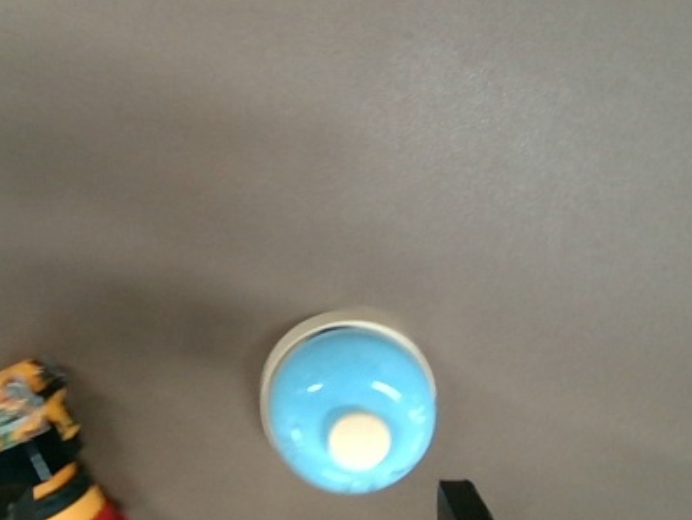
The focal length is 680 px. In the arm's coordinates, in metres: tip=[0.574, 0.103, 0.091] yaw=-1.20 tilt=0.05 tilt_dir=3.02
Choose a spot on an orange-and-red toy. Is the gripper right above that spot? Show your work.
Orange-and-red toy: pixel (14, 429)
Spot straight below the gripper: (257, 362)
Offset right in the image ~ -0.083 m
Offset up in the image ~ -0.014 m
Image right, in the arm's axes = (cos(yaw), sin(yaw)) = (cos(-1.20), sin(-1.20)) = (0.362, -0.932)
Image up, in the arm's axes = (-sin(yaw), cos(yaw)) = (0.932, 0.362)
Move = offset right * image right + offset up * image up = -0.083 * (0.362, -0.932) + (-0.014) * (0.932, 0.362) = (-0.043, 0.072) m
New position = tip + move = (0.574, 0.103) + (-0.043, 0.072) = (0.531, 0.175) m
Distance to move = sqrt((-0.043)**2 + 0.072**2) = 0.084 m
Lined up (within 0.02 m)? 0.084 >= 0.02, so no
